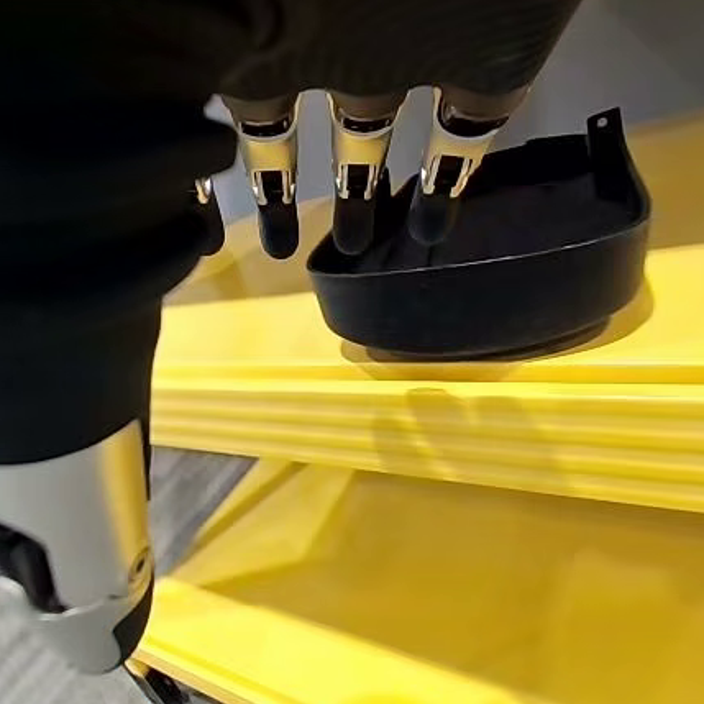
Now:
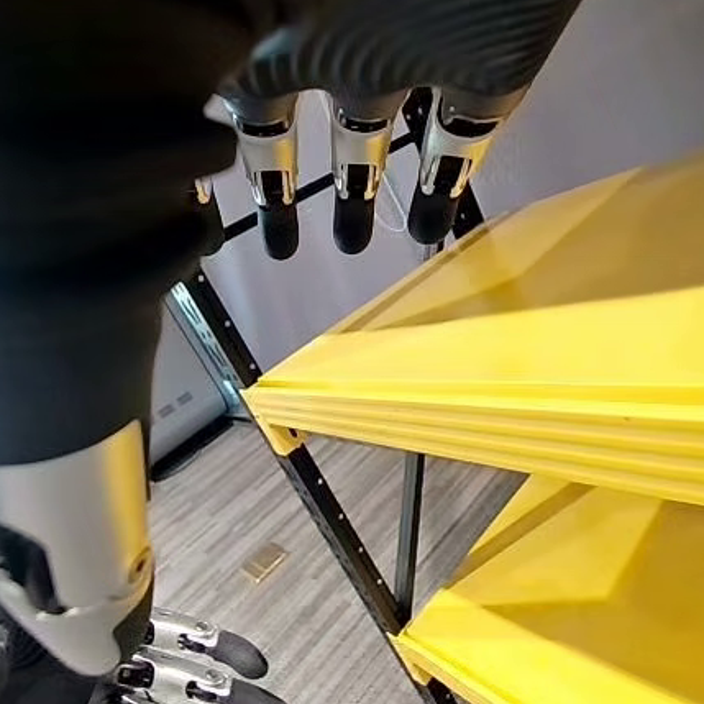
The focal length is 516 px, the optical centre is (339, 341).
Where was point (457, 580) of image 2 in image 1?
[179, 567]
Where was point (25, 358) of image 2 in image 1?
on the gripper
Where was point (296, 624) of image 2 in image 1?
[11, 646]
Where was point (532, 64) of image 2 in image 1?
on the gripper
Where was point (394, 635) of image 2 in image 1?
hidden
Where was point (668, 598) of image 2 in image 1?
[350, 551]
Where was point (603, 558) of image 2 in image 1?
[306, 525]
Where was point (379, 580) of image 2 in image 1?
hidden
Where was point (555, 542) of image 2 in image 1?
[271, 517]
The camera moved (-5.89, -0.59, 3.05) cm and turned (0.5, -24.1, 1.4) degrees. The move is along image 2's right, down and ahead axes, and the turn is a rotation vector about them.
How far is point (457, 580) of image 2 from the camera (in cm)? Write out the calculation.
In image 1: (179, 567)
Lens distortion: small
Without the rotation = (179, 567) rotated by (-0.5, 24.1, -1.4) degrees = (406, 565)
Disparity in x = 406 − 457 = -51 px
Pixels from centre = 406 − 339 = 67 px
Depth = (focal length × move right − pixels from centre × move ahead) ÷ disparity = (516 × (-5.89) − 67 × 3.05) ÷ (-51) = (-3039.24 − 204.35) ÷ (-51) = -3243.59 ÷ (-51) = 63.6 cm
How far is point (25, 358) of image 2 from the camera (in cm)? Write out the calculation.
In image 1: it moves with the camera, so can't triangulate
Depth ≈ 5.5 cm
